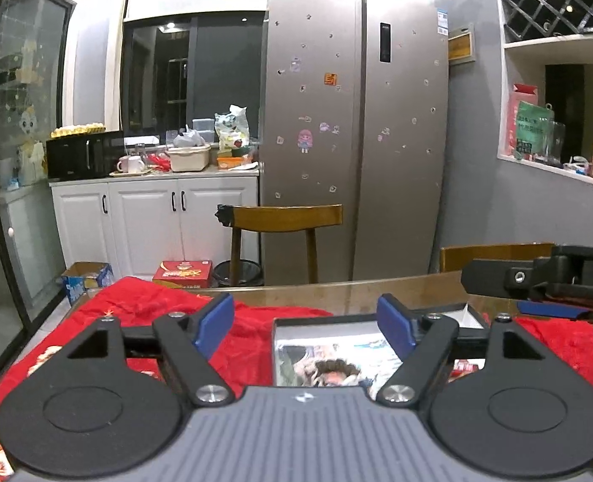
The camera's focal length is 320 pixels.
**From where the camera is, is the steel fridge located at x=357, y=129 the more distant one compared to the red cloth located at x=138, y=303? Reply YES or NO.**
YES

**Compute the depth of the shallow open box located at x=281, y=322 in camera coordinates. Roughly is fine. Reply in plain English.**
It's 0.4 meters away.

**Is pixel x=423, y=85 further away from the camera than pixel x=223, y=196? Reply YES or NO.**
NO

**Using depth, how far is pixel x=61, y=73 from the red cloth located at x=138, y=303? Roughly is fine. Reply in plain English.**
Just about 2.2 meters.

